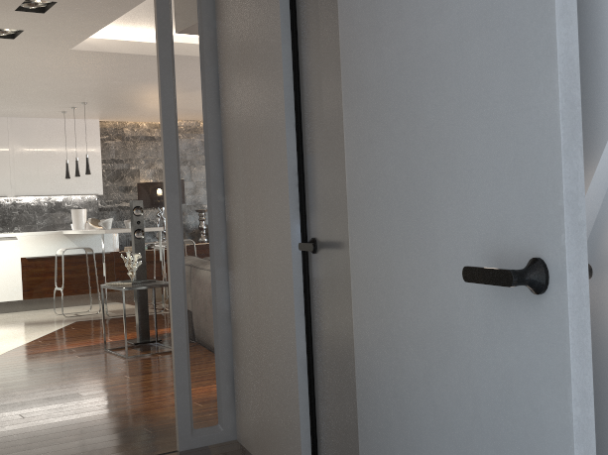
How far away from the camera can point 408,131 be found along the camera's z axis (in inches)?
71.5

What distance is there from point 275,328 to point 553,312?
2323 millimetres

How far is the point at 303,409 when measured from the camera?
3.32m

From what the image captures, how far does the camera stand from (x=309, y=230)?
3.26 m

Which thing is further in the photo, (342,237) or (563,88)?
(342,237)

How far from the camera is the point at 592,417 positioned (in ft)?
4.27

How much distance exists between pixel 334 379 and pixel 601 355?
1.66 meters

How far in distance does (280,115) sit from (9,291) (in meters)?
9.21

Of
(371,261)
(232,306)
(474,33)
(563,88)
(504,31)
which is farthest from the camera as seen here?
(232,306)

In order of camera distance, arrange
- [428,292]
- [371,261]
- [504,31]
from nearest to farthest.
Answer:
[504,31], [428,292], [371,261]

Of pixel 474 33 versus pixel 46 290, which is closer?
pixel 474 33

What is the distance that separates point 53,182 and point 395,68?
1107 centimetres

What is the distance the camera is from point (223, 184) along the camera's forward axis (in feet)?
14.3

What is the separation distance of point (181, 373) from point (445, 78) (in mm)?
2899

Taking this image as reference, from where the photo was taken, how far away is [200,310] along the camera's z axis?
4307mm

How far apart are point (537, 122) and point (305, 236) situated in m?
1.99

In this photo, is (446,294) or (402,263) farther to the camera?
(402,263)

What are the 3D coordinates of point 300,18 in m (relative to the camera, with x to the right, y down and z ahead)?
(-0.01, -0.77, 3.24)

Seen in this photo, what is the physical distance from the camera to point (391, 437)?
1.99 m

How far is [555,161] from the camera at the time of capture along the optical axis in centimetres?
130

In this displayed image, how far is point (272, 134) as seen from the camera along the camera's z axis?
3.48 metres

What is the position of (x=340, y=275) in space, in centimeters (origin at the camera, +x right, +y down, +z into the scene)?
(12, 16, 297)

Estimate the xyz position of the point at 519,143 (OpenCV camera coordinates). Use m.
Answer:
(0.35, -0.14, 1.40)
